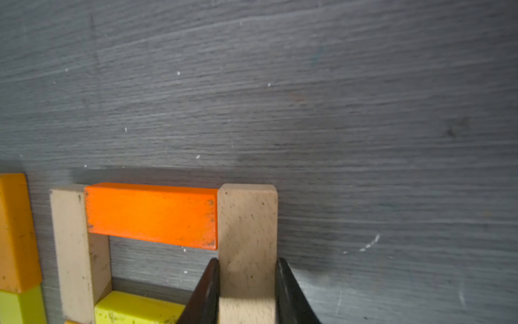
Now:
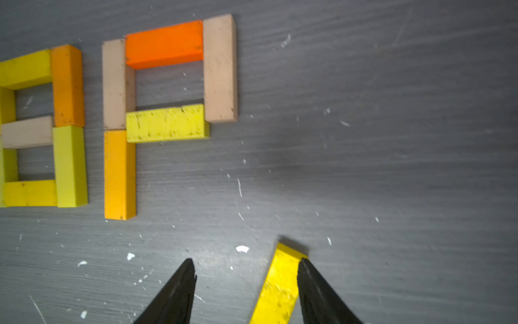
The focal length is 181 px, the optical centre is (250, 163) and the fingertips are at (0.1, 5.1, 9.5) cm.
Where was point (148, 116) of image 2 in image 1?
[128, 321]
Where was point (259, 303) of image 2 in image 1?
out of view
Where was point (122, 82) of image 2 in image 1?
[85, 260]
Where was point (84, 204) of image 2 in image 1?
out of view
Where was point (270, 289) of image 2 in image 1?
out of view
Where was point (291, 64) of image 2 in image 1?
[375, 284]
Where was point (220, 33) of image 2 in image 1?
[254, 225]
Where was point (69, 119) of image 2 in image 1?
[14, 287]
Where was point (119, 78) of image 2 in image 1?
[80, 254]
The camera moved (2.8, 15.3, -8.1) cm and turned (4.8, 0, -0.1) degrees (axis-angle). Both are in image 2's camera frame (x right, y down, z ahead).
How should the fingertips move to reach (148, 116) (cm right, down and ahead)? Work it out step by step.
Match in image 1: (128, 321)
Lens distortion: small
Corrected for the turn = (128, 321) rotated by (-4.8, 0, 0.1) degrees = (118, 350)
Parallax in y = 350 - 116 = 234 px
Pixels from centre = 350 - 163 = 187 px
Depth = (focal length × move down - pixels from centre × move ahead) / parallax = (181 × 15.3 - 187 × (-8.1)) / 234 = (2769.3 - (-1514.7)) / 234 = 4284 / 234 = 18.3 cm
Right of the camera ≈ -10.3 cm
Down from the camera ≈ -4.4 cm
Offset = (right, down, depth) - fingertips = (-10.3, -4.4, 18.3) - (0.1, 5.1, 9.5) = (-10.4, -9.5, 8.8) cm
Between the fingers? no
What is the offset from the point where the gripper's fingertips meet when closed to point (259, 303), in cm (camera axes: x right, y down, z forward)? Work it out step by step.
Match in image 1: out of view, so can't triangulate
Depth by eye ≈ 16.5 cm
Right of the camera ≈ 0.8 cm
Down from the camera ≈ 11.9 cm
Offset = (right, down, depth) - fingertips = (0.8, 11.9, 16.5) - (0.1, 5.1, 9.5) = (0.7, 6.8, 7.0) cm
Between the fingers? no
